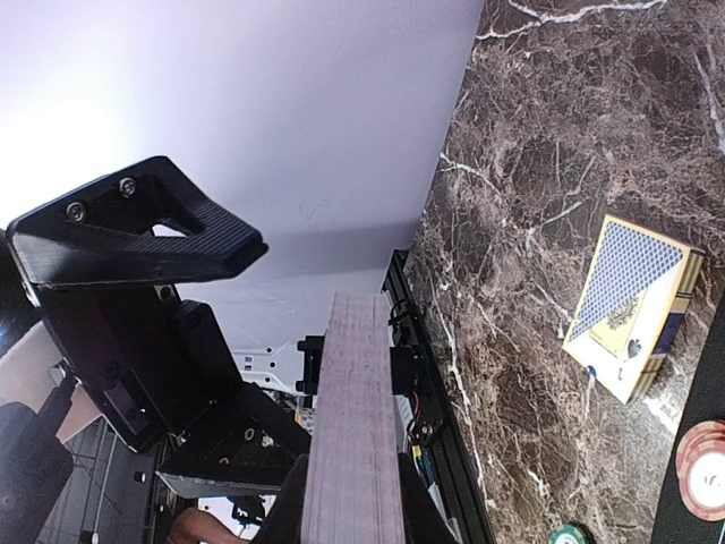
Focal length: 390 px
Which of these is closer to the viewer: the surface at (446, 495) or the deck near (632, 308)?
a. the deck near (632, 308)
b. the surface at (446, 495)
a
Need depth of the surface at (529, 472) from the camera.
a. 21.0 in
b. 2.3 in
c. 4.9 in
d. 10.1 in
d
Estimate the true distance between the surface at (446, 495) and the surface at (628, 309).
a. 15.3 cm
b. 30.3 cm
b
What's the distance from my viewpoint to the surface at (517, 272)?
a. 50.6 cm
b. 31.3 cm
b
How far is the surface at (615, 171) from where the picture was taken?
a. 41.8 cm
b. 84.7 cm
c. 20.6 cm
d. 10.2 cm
c
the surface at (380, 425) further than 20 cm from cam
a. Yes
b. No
b
